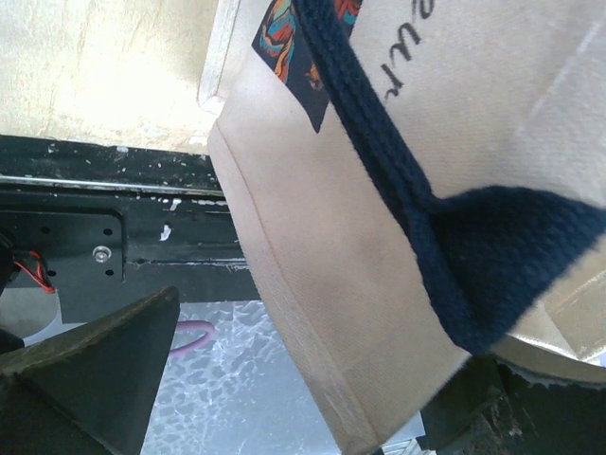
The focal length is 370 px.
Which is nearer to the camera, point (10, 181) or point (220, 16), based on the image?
point (220, 16)

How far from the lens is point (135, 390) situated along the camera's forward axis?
0.11m

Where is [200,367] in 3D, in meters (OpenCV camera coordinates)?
(-0.119, 0.151, 0.406)

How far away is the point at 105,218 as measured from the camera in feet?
0.91

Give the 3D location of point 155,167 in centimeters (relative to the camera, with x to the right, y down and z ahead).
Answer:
(-11.4, -4.7, 27.5)

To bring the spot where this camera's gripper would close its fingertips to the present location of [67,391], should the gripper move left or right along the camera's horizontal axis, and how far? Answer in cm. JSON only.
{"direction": "left", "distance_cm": 4.3}

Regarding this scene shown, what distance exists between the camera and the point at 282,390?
0.48 metres

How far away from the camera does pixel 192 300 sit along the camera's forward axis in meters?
0.35

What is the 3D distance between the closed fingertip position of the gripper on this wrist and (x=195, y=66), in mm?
175

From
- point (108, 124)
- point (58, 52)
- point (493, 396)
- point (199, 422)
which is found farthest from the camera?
point (199, 422)

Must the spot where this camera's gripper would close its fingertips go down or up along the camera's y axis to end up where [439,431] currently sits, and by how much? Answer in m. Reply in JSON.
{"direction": "down", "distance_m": 0.032}

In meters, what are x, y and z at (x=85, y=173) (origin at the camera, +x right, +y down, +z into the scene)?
(-0.161, -0.041, 0.264)

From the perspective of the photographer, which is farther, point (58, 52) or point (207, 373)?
point (207, 373)

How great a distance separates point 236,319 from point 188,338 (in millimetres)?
50

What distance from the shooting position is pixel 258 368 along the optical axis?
0.44 m

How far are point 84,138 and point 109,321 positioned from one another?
19.3 cm

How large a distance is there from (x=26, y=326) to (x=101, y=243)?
107 millimetres

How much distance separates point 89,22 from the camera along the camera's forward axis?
8.31 inches

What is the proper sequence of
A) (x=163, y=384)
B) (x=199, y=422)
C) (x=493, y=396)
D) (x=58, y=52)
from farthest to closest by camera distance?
(x=199, y=422) → (x=163, y=384) → (x=58, y=52) → (x=493, y=396)

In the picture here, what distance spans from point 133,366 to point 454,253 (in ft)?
0.31

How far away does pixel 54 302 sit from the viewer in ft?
1.00

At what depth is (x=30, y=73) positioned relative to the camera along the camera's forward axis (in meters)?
0.22

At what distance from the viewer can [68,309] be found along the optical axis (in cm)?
31.1

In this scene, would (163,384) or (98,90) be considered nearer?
(98,90)

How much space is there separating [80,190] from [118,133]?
55 millimetres

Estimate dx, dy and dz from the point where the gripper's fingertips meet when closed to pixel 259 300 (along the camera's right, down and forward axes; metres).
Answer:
(-0.041, 0.047, 0.227)

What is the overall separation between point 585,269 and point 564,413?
130mm
